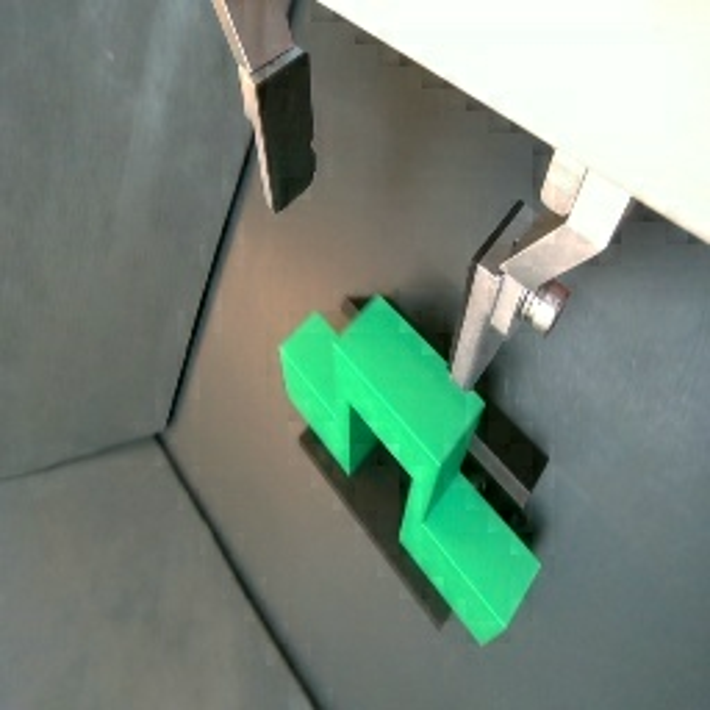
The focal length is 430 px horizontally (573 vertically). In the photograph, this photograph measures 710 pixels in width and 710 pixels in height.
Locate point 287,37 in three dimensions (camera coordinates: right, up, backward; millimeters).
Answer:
(-20, 77, -139)

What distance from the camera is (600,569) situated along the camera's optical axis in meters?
0.222

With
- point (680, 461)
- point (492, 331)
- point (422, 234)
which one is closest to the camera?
point (492, 331)

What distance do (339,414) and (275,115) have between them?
0.120 m

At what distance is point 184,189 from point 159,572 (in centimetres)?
24.9

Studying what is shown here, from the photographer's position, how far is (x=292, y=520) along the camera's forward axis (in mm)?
341

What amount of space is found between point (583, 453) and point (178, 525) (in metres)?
0.337

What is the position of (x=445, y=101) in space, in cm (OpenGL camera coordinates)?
(5.7, 11.0, -25.0)

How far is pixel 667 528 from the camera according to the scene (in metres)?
0.205

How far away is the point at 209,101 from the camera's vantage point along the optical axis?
31.7 centimetres

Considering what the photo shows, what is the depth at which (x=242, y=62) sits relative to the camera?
13.7 cm

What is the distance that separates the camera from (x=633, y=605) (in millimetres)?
215

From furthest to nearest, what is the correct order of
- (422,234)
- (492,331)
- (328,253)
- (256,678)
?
1. (256,678)
2. (328,253)
3. (422,234)
4. (492,331)

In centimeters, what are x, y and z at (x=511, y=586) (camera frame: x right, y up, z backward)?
(7.7, -8.1, -20.0)

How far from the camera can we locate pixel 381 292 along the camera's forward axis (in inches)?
11.12

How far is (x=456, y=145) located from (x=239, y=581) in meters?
0.318

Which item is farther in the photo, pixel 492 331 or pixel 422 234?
pixel 422 234

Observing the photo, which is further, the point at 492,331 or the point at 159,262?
the point at 159,262

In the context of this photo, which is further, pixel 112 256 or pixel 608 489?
pixel 112 256

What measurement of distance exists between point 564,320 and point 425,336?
76 mm

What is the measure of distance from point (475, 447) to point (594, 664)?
4.58 inches

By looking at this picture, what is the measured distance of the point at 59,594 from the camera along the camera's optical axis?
0.379 meters

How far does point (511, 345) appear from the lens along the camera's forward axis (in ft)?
0.785
